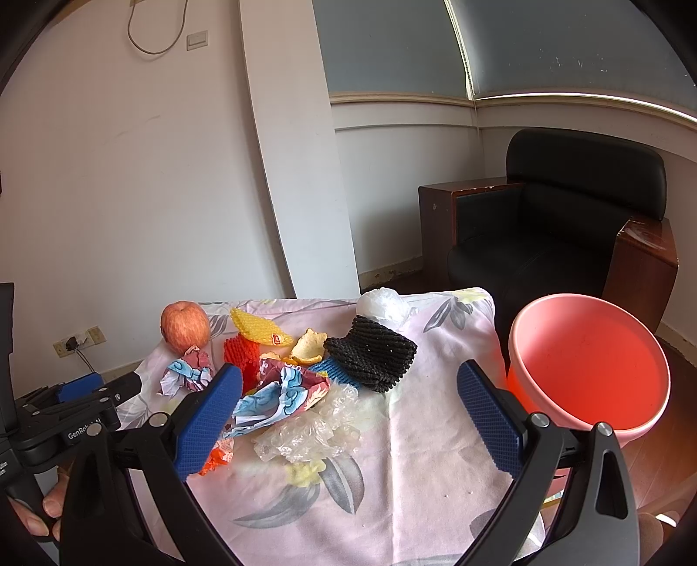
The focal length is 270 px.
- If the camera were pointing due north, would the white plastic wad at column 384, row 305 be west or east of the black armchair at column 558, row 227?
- West.
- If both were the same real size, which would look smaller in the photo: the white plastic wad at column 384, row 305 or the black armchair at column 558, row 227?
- The black armchair.
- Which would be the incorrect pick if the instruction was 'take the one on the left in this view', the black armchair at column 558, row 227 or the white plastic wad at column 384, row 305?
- The black armchair.
